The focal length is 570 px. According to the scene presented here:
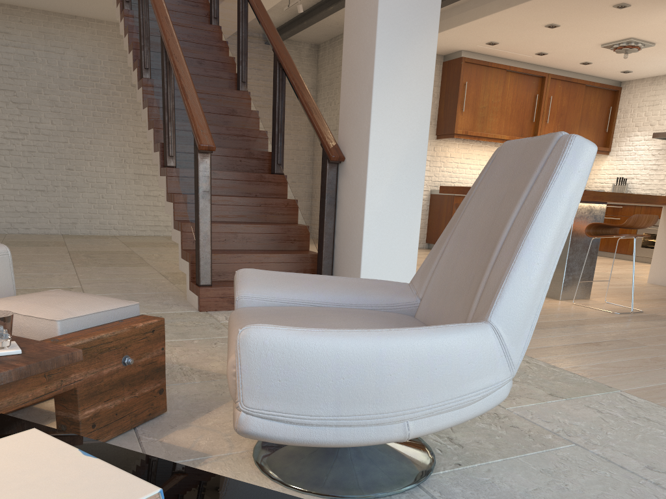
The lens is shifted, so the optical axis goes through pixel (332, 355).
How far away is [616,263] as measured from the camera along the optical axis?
8411 millimetres

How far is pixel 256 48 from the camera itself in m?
5.05

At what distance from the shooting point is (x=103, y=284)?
178 inches

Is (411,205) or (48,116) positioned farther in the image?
(48,116)

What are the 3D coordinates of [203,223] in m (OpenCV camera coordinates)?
(-0.83, -0.85, 3.65)

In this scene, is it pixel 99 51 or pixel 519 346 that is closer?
pixel 519 346

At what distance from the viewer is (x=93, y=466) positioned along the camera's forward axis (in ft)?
2.78

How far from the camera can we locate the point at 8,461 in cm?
85

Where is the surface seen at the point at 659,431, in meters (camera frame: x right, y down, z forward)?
(1.24, 0.29, 2.16)

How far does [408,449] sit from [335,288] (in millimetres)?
631

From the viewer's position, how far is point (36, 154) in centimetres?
775

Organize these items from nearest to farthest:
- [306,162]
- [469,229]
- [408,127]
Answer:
[469,229] < [408,127] < [306,162]

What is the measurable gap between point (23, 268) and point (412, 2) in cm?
390

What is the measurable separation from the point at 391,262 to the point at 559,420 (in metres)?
1.95

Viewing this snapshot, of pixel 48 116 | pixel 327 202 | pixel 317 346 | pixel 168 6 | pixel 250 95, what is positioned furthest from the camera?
pixel 48 116

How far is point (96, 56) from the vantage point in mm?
7750

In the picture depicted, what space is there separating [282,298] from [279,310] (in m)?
0.12

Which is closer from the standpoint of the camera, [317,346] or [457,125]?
[317,346]

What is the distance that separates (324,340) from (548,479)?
3.13 ft

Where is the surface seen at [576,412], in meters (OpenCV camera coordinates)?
(0.99, 0.23, 2.31)

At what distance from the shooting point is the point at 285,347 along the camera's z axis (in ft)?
3.91

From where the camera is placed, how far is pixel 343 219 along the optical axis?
397 centimetres

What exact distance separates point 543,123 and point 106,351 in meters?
8.98
